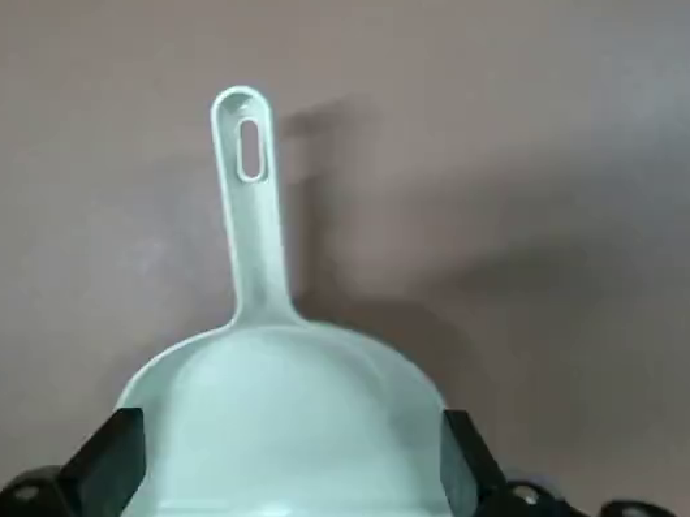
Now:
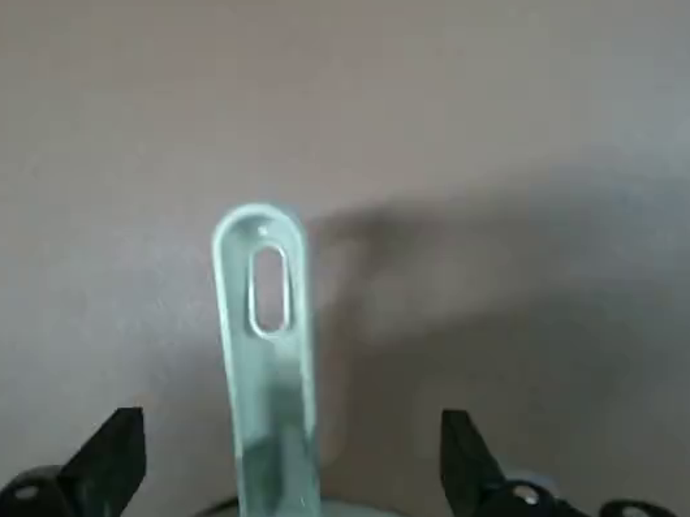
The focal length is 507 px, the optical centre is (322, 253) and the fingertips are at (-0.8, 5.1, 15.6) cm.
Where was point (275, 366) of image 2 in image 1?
[254, 204]
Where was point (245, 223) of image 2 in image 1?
[232, 100]
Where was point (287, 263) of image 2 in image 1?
[260, 131]
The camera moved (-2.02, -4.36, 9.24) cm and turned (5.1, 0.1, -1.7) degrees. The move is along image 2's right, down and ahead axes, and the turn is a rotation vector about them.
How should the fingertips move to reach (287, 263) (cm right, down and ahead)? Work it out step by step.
In image 1: (260, 131)
Lens distortion: small
With the camera's turn undone = (260, 131) rotated by (-5.1, -0.1, 1.7) degrees = (263, 176)
Disparity in y = 176 - 263 = -87 px
Pixels from centre = 176 - 253 = -77 px
Depth = (focal length * move down - pixels from centre * move ahead) / disparity = (507 * (-4.36) - (-77) * 9.24) / (-87) = (-2210.52 - (-711.48)) / (-87) = -1499.04 / (-87) = 17.2 cm
Right of the camera = (x - centre x) * depth / focal length = (287 - 322) * 17.2 / 507 = -1.2 cm
Down from the camera = (y - centre y) * depth / focal length = (263 - 253) * 17.2 / 507 = 0.3 cm
From the fingertips = (right, down, depth) - fingertips = (-1.2, 0.3, 17.2) - (-0.8, 5.1, 15.6) = (-0.4, -4.8, 1.6) cm
Would closing now pinch that exact spot? no
